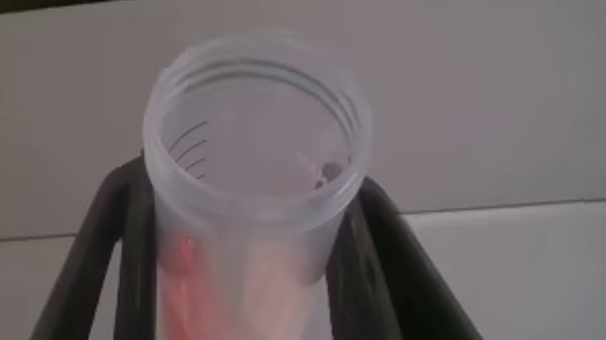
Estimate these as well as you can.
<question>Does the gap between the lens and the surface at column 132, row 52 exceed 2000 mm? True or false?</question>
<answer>False.</answer>
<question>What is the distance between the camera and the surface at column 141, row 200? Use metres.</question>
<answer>0.110 m.</answer>
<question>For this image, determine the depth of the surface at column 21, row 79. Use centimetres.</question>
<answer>110.1 cm.</answer>
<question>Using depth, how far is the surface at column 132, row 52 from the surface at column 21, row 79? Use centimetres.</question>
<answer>20.0 cm.</answer>
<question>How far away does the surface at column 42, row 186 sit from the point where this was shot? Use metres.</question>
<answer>1.107 m.</answer>
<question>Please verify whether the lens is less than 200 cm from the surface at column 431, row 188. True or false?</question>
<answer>True.</answer>
